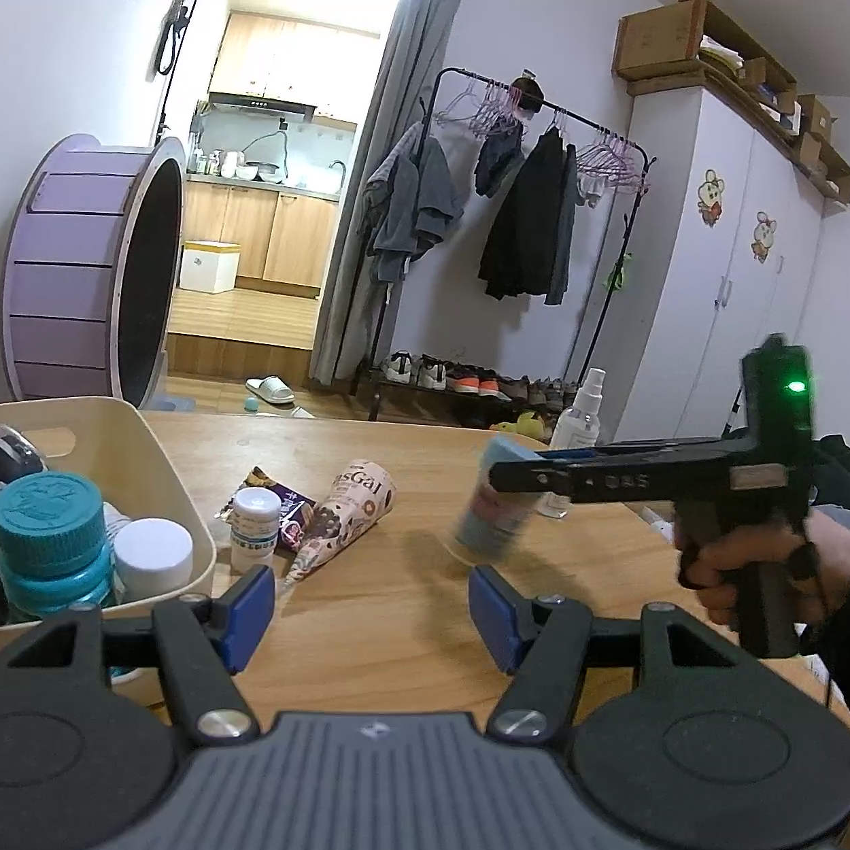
Q: Does the paper cone wrapper located at (349, 517) surpass 80 mm in width? Return a boolean.
A: false
Q: Looking at this photo, what's the depth of the jar located at (491, 511) in millimeters? Tell me briefly.
A: I'd say 286 mm.
Q: the depth at the cream container located at (39, 409) in millimeters? Tell me briefly.
A: The camera is 268 mm from the cream container located at (39, 409).
Q: In terms of distance to the camera, which is greater: the white pill bottle located at (255, 528) or the paper cone wrapper located at (349, 517)? Tell me briefly.
A: The paper cone wrapper is the more distant one.
Q: What's the distance from my viewpoint to the teal-capped bottle located at (49, 538) in millimeters? Tell me briefly.
A: 137 mm or so.
